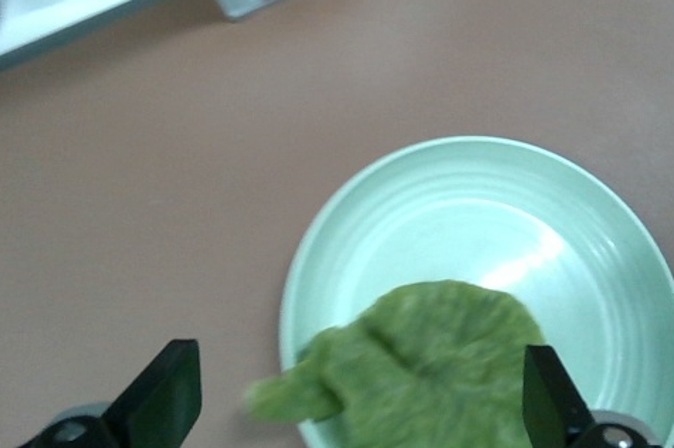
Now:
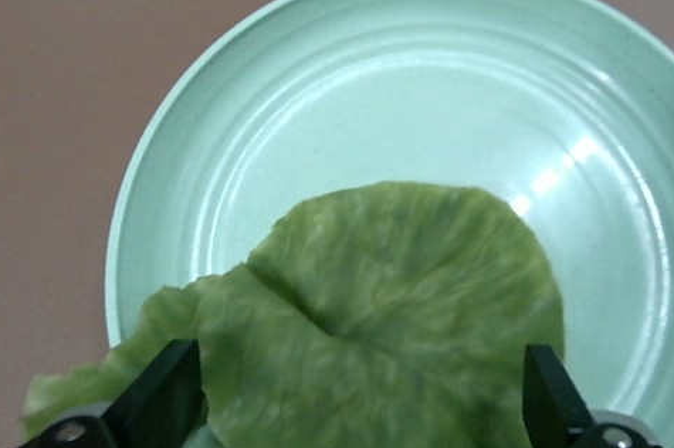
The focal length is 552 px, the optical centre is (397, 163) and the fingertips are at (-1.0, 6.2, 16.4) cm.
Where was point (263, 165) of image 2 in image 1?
[373, 256]
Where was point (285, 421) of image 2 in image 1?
[382, 419]
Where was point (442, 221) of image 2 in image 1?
[482, 311]
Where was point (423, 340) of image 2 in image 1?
[465, 383]
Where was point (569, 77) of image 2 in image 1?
[562, 214]
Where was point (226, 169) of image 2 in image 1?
[353, 257]
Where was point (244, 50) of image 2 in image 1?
[368, 184]
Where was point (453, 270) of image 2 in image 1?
[486, 342]
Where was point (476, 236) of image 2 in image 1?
[502, 323]
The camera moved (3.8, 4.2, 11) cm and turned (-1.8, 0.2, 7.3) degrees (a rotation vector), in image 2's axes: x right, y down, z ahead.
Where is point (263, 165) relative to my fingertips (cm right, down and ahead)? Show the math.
Match in image 1: (373, 256)
Lens distortion: small
With the camera's turn undone = (373, 256) rotated by (1.8, -0.2, -7.3) degrees = (382, 241)
Parallax in x = 382 - 263 = 119 px
Pixels from centre = 382 - 397 = -15 px
Depth = (focal length × move right - pixels from centre × move ahead) / parallax = (552 × 3.8 - (-15) × 11) / 119 = (2097.6 - (-165)) / 119 = 2262.6 / 119 = 19.0 cm
Right of the camera = (x - centre x) × depth / focal length = (263 - 397) × 19.0 / 552 = -4.6 cm
Down from the camera = (y - centre y) × depth / focal length = (165 - 163) × 19.0 / 552 = 0.1 cm
Offset = (right, down, depth) - fingertips = (-4.6, 0.1, 19.0) - (-1.0, 6.2, 16.4) = (-3.6, -6.1, 2.6) cm
Would the fingertips close on that exact spot? no
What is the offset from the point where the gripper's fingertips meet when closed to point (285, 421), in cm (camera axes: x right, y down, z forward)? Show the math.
Match in image 1: (382, 419)
Lens distortion: small
With the camera's turn undone = (382, 419) rotated by (1.8, -0.2, -7.3) degrees = (411, 398)
Parallax in x = 411 - 285 = 126 px
Pixels from centre = 411 - 397 = 14 px
Depth = (focal length × move right - pixels from centre × move ahead) / parallax = (552 × 3.8 - 14 × 11) / 126 = (2097.6 - 154) / 126 = 1943.6 / 126 = 15.4 cm
Right of the camera = (x - centre x) × depth / focal length = (285 - 397) × 15.4 / 552 = -3.1 cm
Down from the camera = (y - centre y) × depth / focal length = (421 - 163) × 15.4 / 552 = 7.2 cm
Offset = (right, down, depth) - fingertips = (-3.1, 7.2, 15.4) - (-1.0, 6.2, 16.4) = (-2.1, 1.0, -1.0) cm
Would the fingertips close on that exact spot? maybe
